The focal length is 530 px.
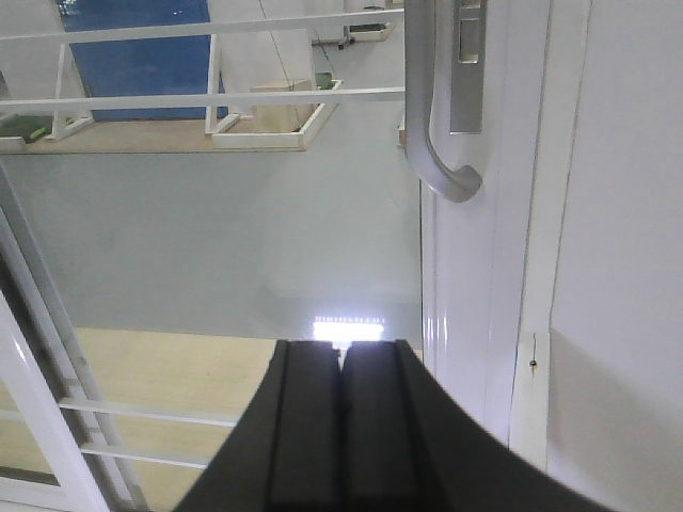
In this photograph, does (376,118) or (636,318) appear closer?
(376,118)

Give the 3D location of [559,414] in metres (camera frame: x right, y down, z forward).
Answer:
(0.271, 0.217, 0.650)

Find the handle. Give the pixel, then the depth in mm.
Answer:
[419, 107], 438 mm

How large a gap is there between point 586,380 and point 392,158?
35.1 centimetres

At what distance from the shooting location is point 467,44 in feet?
1.487

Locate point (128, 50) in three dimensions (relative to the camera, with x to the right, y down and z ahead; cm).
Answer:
(-20.9, -18.7, 53.1)

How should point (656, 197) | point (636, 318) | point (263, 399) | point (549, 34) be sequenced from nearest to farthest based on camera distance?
1. point (263, 399)
2. point (549, 34)
3. point (656, 197)
4. point (636, 318)

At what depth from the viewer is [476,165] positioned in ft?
1.663

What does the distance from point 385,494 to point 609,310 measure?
1.887 feet

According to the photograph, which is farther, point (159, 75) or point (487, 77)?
point (159, 75)

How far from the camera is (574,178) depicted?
1.664ft

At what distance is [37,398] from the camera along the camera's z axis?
0.865 m

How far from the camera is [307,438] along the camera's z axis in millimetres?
82

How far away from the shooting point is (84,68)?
55.2 centimetres

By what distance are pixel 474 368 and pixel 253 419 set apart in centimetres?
58.7

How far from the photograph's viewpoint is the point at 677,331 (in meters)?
0.564

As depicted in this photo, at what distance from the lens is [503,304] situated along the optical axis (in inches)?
22.92

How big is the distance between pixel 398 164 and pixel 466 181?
0.076 meters
